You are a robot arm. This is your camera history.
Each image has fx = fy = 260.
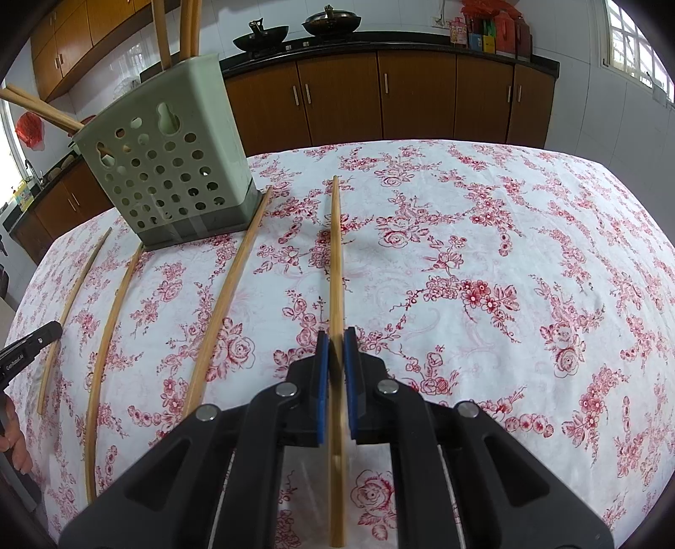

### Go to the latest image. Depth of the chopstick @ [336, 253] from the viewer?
It's 16.9 centimetres away.

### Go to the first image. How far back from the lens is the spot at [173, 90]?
About 10.5 centimetres from the camera.

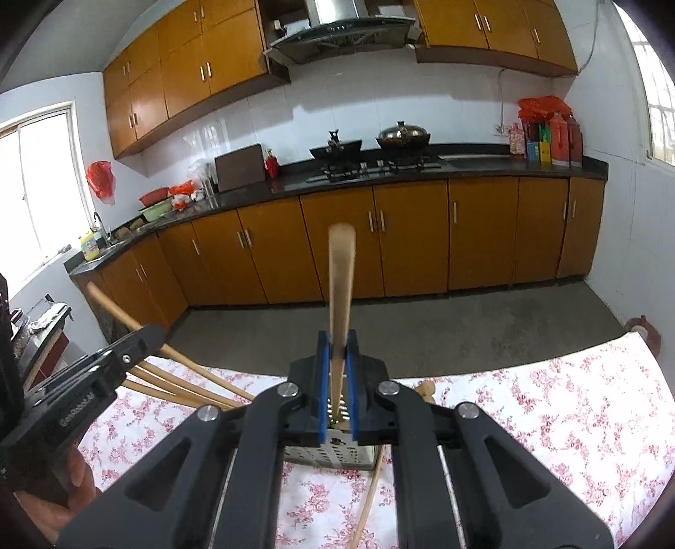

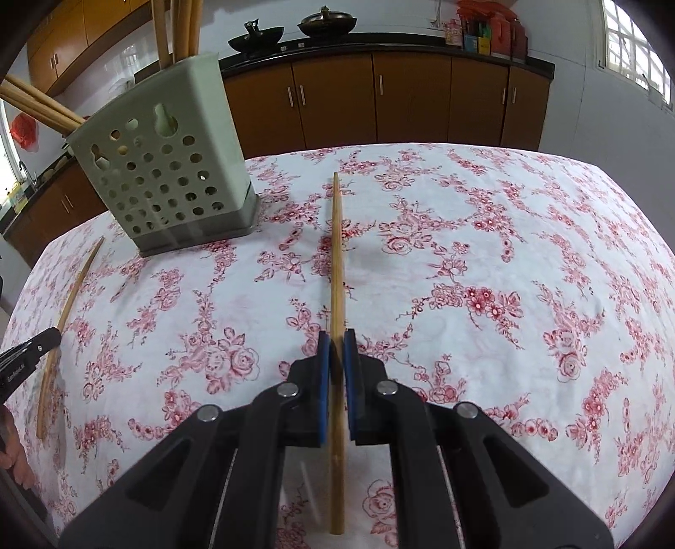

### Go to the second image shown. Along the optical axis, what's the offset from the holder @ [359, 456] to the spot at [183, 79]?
The spot at [183, 79] is farther by 89.2 centimetres.

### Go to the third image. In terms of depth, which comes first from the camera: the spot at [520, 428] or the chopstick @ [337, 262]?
Closer: the spot at [520, 428]

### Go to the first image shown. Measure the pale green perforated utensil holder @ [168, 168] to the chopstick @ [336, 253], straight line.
14.2 centimetres

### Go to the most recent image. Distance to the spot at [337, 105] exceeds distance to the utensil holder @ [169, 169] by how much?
That's about 93.6 centimetres.

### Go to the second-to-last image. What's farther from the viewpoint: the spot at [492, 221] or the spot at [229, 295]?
Looks like the spot at [229, 295].

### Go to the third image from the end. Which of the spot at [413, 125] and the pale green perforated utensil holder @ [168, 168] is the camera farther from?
The farther one is the spot at [413, 125].

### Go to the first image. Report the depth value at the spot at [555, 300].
12.5 centimetres.

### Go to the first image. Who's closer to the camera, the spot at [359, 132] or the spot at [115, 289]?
The spot at [115, 289] is nearer.

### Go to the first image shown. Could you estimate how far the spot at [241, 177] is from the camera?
The depth is 18.7 centimetres.

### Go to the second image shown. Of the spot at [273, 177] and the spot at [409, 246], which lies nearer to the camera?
The nearer one is the spot at [409, 246].

